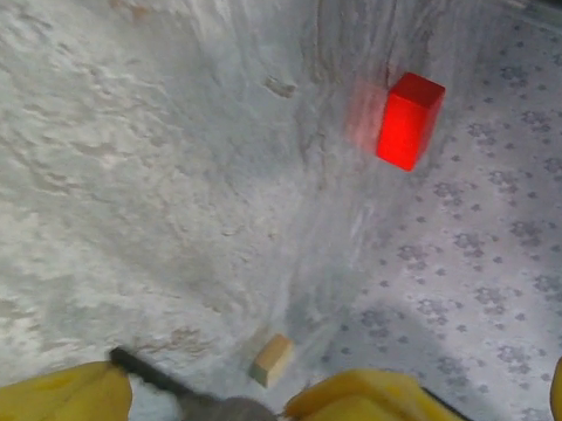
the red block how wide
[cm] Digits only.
3.6
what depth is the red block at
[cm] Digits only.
30.1
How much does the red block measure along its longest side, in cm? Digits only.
6.5
